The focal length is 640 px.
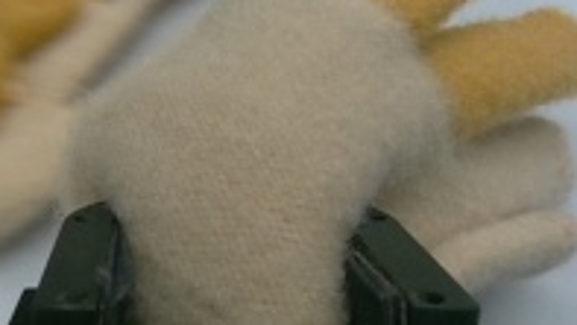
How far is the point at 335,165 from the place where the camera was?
3.75 inches

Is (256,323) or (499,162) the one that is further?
(499,162)

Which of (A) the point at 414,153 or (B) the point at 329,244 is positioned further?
(A) the point at 414,153

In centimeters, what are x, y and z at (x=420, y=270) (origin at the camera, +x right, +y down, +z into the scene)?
(1.6, 1.4, 8.2)

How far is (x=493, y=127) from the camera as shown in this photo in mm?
145

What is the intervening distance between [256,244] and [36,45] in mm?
124

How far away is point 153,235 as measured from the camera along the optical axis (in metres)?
0.09

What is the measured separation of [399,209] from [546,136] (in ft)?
0.18

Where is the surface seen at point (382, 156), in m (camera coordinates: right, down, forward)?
(0.014, -0.001, 0.102)

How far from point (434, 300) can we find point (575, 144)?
0.406 feet

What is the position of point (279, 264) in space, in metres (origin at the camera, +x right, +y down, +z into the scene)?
(-0.001, 0.014, 0.086)

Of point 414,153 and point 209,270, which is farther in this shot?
point 414,153

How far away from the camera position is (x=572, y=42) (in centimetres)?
14.1

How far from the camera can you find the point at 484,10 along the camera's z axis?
21.2cm

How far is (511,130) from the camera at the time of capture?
149 millimetres

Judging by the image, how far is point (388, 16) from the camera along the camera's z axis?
11.5 centimetres

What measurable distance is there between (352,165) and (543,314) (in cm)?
8.1

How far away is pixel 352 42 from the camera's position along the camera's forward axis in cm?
10.6

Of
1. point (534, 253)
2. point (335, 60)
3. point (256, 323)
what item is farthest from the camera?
point (534, 253)

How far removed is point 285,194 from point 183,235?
0.01m

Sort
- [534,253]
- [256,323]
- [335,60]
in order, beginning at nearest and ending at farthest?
[256,323]
[335,60]
[534,253]

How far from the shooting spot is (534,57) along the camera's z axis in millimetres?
134
